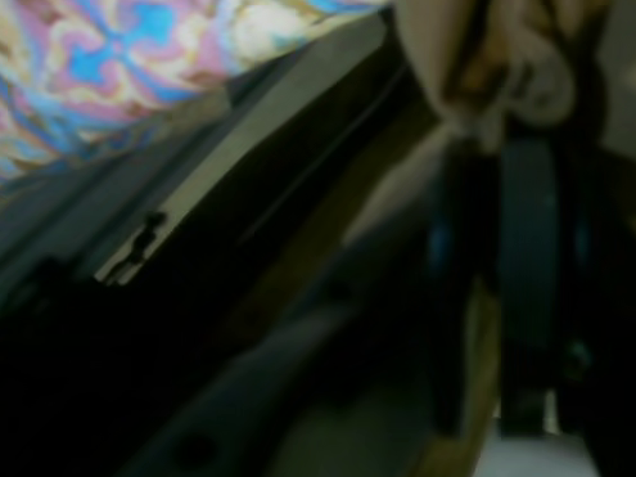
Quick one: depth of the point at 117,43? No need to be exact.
25 centimeters

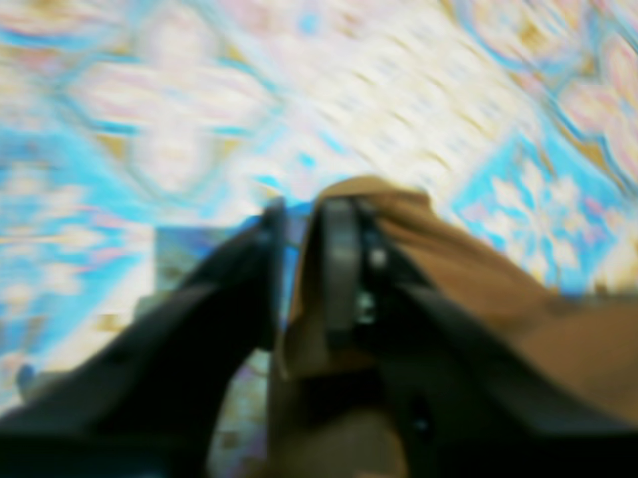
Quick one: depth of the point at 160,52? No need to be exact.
17 centimeters

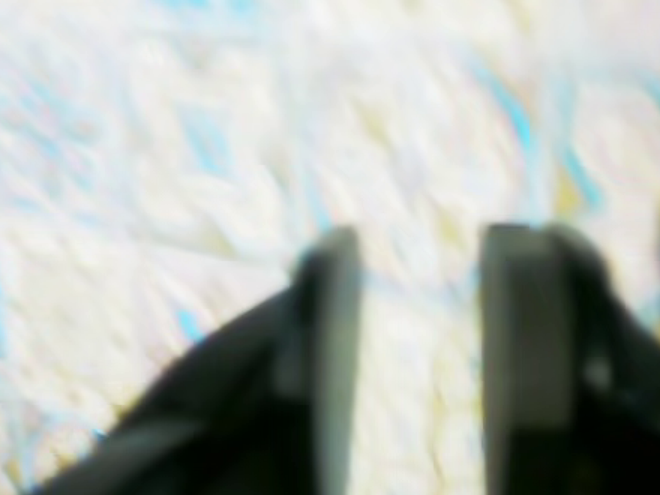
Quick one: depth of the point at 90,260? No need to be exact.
37 centimeters

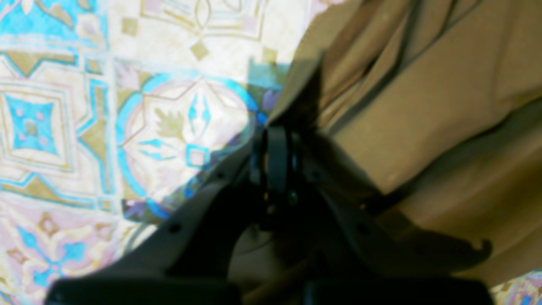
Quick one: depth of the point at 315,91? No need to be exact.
11 centimeters

